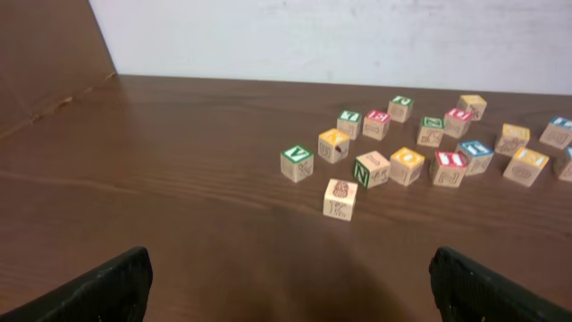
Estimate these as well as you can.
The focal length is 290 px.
<question>What's the 3D distance point 441,60 to point 222,199?</question>
<answer>46.6 centimeters</answer>
<question>Where along the depth axis is point 236,97, counting from the camera?</question>
<answer>55.4 centimeters</answer>
<question>How far is point 551,21 from me, looking through this camera?</question>
<answer>46.5 centimeters</answer>
<question>I'd like the distance from the camera to point 183,219.</question>
<answer>31.8 centimeters</answer>
<question>Which is closer to where the photo was taken from, point 441,60 or point 222,199?</question>
<answer>point 222,199</answer>
<question>What's the depth to point 396,117?</question>
<answer>46.4 centimeters</answer>
<question>For this image, is point 13,157 less than 24 centimeters away from the camera? (yes/no)</question>
<answer>no</answer>
